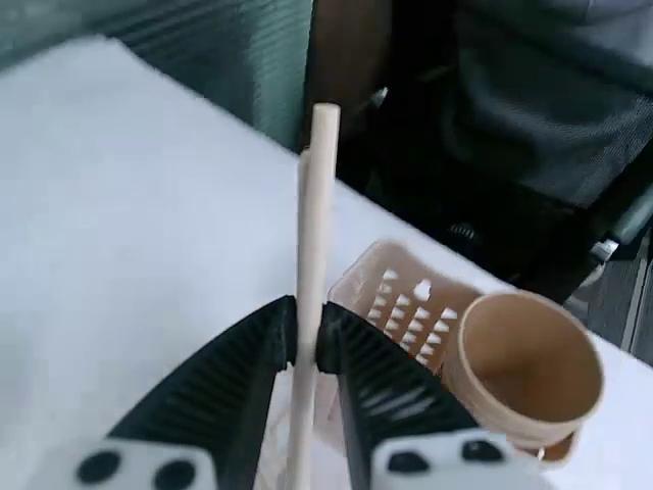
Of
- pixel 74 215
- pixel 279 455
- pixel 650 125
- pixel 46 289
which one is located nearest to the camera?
pixel 279 455

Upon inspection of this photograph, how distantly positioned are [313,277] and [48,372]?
365 mm

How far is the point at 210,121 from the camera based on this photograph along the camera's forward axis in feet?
2.174

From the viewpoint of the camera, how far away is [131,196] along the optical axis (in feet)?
1.793

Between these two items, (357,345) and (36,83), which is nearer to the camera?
(357,345)

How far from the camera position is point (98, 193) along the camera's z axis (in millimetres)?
545

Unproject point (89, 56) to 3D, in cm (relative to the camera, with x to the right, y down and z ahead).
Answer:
(-37.1, -29.0, 74.5)

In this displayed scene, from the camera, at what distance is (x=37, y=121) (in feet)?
2.035

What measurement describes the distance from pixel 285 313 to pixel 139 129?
58.7 centimetres

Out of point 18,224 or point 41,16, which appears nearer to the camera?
point 18,224

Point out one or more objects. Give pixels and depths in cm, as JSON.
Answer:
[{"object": "beige slotted plastic basket", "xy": [393, 297], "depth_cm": 32.1}]

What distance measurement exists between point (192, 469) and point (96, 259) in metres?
0.459

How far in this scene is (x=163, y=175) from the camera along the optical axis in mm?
579

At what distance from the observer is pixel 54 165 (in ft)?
1.864

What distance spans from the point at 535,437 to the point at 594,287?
151.1cm

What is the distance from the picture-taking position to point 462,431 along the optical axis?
0.082 meters

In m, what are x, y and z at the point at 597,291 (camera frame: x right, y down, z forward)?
(0.895, 0.173, 1.507)

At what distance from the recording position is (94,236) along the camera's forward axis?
50.1cm
